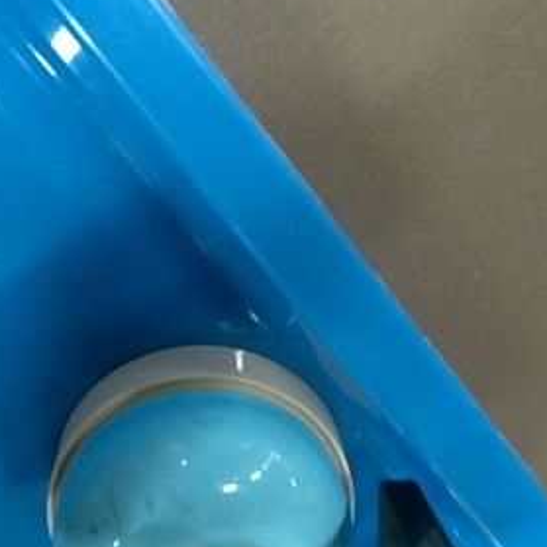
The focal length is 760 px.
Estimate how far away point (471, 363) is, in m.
0.17
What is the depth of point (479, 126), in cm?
15.2
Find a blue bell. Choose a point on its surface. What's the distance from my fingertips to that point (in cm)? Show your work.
Where the fingertips would meet: pixel (162, 499), depth ≈ 16.4 cm
Blue bell: pixel (200, 514), depth ≈ 13.0 cm
Forward = object depth − fingertip depth = 13.0 − 16.4 = -3.4 cm
Right of the fingertips ≈ 0.9 cm
Down from the fingertips ≈ -1.0 cm
Total distance = √(forward² + right² + down²) = √((-3.4)² + 0.9² + (-1.0)²) = 3.7 cm
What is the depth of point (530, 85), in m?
0.15
